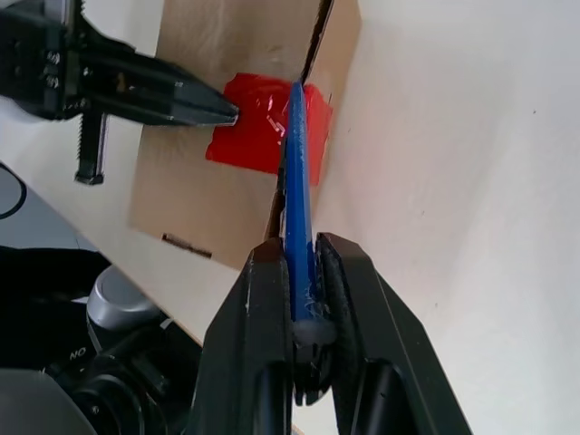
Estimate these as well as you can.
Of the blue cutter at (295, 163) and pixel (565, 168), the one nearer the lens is the blue cutter at (295, 163).
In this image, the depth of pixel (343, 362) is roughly 63mm.
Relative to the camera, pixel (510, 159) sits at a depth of 178mm.
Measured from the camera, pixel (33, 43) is 154mm away.
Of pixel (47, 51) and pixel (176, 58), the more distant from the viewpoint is pixel (176, 58).
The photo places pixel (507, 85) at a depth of 177mm.
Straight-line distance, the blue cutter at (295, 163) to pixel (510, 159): 132mm.
